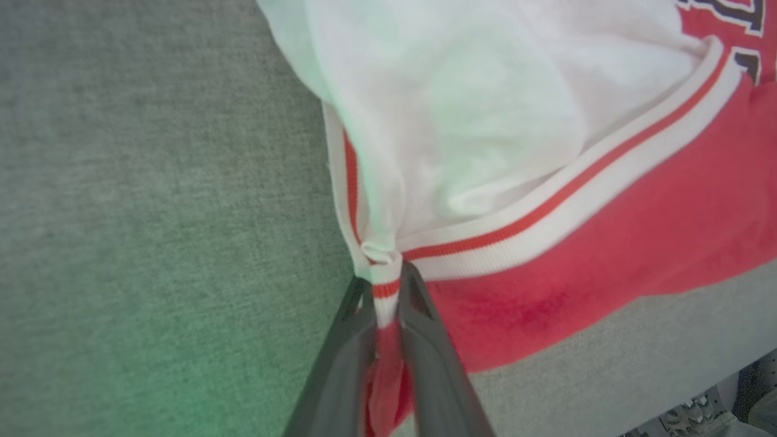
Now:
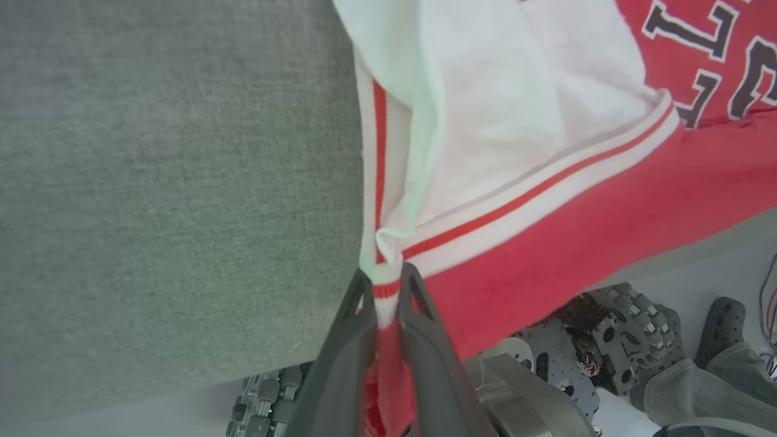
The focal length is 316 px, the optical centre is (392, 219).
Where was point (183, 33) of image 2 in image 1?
[156, 346]
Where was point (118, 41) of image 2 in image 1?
[80, 367]
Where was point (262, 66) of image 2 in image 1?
[253, 361]
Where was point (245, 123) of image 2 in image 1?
[238, 421]
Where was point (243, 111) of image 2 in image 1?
[235, 410]
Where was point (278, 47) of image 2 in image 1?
[271, 337]
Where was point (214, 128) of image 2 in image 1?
[202, 433]
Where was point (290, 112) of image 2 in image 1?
[290, 398]
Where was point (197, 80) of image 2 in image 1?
[178, 391]
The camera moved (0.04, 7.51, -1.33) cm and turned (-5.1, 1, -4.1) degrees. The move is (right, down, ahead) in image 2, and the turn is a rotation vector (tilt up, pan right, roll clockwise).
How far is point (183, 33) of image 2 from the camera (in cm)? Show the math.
In image 1: (156, 346)
Lens distortion: small
With the camera's turn undone = (156, 346) rotated by (5.1, -1, 4.1) degrees = (147, 299)
Shift in y = 299 − 33 = 266 px
Pixels from centre = 299 − 219 = 80 px
Depth = (focal length × move down − pixels from centre × move ahead) / shift = (316 × 7.51 − 80 × (-1.33)) / 266 = (2373.16 − (-106.4)) / 266 = 2479.56 / 266 = 9.3 cm
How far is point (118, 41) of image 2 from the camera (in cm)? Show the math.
In image 1: (80, 367)
Lens distortion: too large to triangulate
Depth ≈ 8.6 cm
